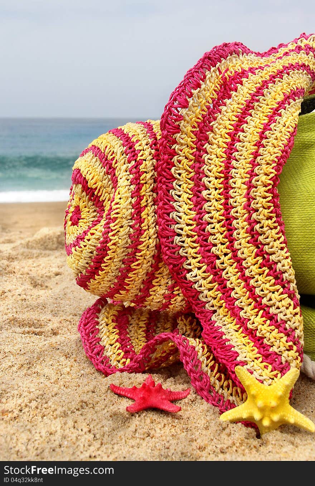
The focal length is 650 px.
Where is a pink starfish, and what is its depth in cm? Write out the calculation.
Location: (150, 396)
Opposite edges: (109, 387), (185, 397)
Size in pixels = √((185 - 109)² + (397 - 387)²) = 77 px
Physical size ≈ 7.0 cm
Depth = focal length · physical size / size in pixels = 650 · 7.0 / 77 = 59.1 cm
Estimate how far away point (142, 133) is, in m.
0.645
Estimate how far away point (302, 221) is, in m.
0.600
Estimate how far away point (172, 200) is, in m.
0.614
